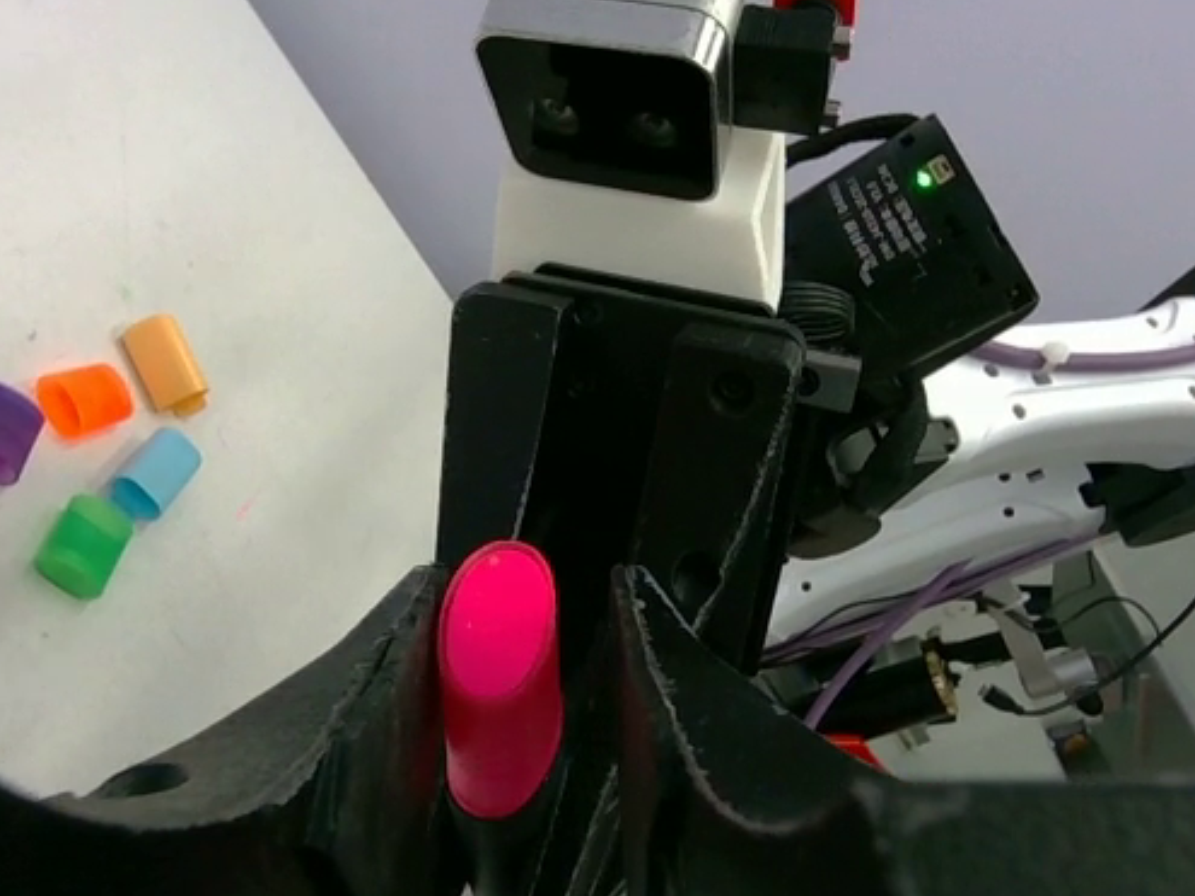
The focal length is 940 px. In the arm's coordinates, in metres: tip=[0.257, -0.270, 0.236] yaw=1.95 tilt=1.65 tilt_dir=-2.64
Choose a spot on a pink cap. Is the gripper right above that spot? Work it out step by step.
Pink cap: pixel (500, 687)
Spot straight below the gripper: left of the picture
Error right in the picture ~ -0.012 m, after correcting for the viewing angle (in raw pixels, the point is right of the landing spot)
Error up in the picture ~ -0.028 m
Picture right, in the arm's axes = (cos(yaw), sin(yaw)) = (cos(1.95), sin(1.95)) = (-0.370, 0.929)
Picture up, in the arm's axes = (-sin(yaw), cos(yaw)) = (-0.929, -0.370)
Move = error right * picture right + error up * picture up = -0.012 * (-0.370, 0.929) + (-0.028) * (-0.929, -0.370) = (0.030, -0.001) m
New position = tip + move = (0.257, -0.270) + (0.030, -0.001) = (0.287, -0.271) m
Distance to move = sqrt(0.030**2 + (-0.001)**2) = 0.030 m
Lined up (within 0.02 m)? 0.030 >= 0.02, so no
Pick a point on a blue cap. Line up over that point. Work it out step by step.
Blue cap: pixel (162, 464)
Spot straight below the gripper: left of the picture
Error right in the picture ~ 0.029 m
Error up in the picture ~ 0.186 m
Picture right, in the arm's axes = (cos(yaw), sin(yaw)) = (cos(1.95), sin(1.95)) = (-0.370, 0.929)
Picture up, in the arm's axes = (-sin(yaw), cos(yaw)) = (-0.929, -0.370)
Move = error right * picture right + error up * picture up = 0.029 * (-0.370, 0.929) + 0.186 * (-0.929, -0.370) = (-0.184, -0.042) m
New position = tip + move = (0.257, -0.270) + (-0.184, -0.042) = (0.073, -0.312) m
Distance to move = sqrt((-0.184)**2 + (-0.042)**2) = 0.189 m
Lined up before moving (within 0.02 m)? 0.189 >= 0.02, so no
